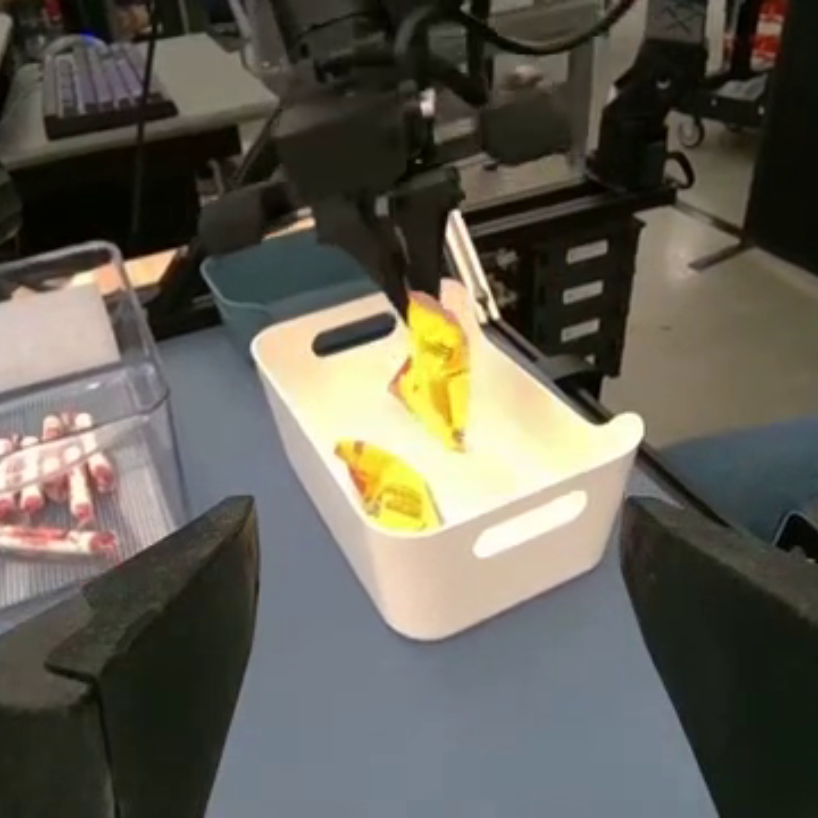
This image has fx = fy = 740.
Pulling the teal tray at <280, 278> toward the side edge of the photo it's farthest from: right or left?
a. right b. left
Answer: a.
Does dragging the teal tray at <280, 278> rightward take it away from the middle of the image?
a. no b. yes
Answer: a.
